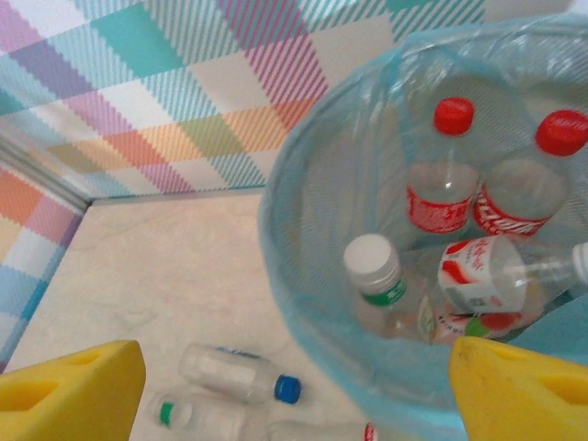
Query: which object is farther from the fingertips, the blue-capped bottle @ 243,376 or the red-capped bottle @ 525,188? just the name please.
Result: The blue-capped bottle
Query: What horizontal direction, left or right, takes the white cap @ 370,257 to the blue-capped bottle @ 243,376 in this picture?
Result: Left
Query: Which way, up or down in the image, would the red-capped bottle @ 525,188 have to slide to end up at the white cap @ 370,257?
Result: Down
